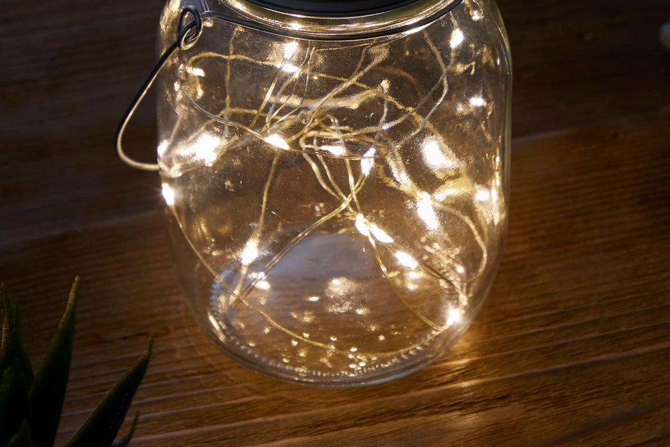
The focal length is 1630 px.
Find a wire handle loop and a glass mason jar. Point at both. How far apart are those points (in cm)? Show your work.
Wire handle loop: at (183, 43), depth ≈ 42.3 cm
Glass mason jar: at (333, 96), depth ≈ 43.6 cm
Offset across the image ≈ 4.0 cm
Depth offset = 43.6 − 42.3 = 1.3 cm
Total distance = √(offset across the image² + depth offset²) = √(4.0² + 1.3²) = 4.2 cm
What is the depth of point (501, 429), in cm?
45.2
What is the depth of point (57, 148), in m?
0.519
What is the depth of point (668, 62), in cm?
55.8
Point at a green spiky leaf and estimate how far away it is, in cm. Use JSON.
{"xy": [53, 381], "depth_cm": 36.9}
